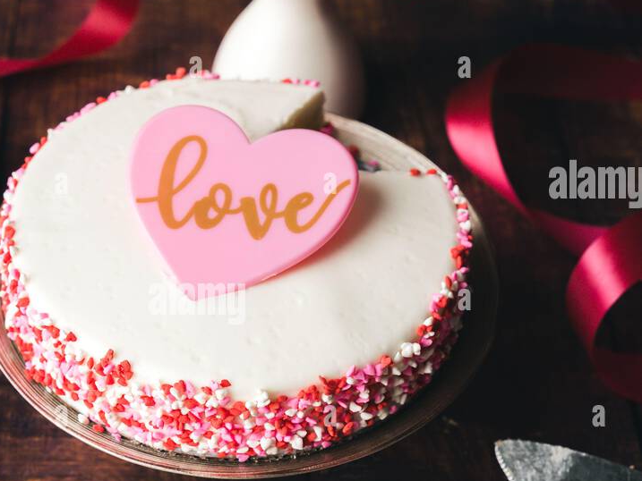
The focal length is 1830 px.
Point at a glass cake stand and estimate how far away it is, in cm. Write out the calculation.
Position in the image: (285, 464)
Edge pixels: (20, 393), (494, 319)
Span in pixels = sqrt((494 - 20)**2 + (393 - 319)**2) = 480 px
Actual span ~ 22.5 cm
Distance = focal length * actual span / span in pixels = 1830 * 22.5 / 480 = 85.8 cm
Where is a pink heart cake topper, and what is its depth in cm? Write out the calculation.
Position in the image: (236, 198)
Edge pixels: (132, 187), (351, 205)
Span in pixels = sqrt((351 - 132)**2 + (205 - 187)**2) = 220 px
Actual span ~ 10.3 cm
Distance = focal length * actual span / span in pixels = 1830 * 10.3 / 220 = 85.7 cm
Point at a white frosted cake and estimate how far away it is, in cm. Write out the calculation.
Position in the image: (243, 333)
Edge pixels: (1, 256), (457, 326)
Span in pixels = sqrt((457 - 1)**2 + (326 - 256)**2) = 461 px
Actual span ~ 21.0 cm
Distance = focal length * actual span / span in pixels = 1830 * 21.0 / 461 = 83.4 cm
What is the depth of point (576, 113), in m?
1.064
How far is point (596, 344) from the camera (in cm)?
94.7
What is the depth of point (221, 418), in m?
0.801
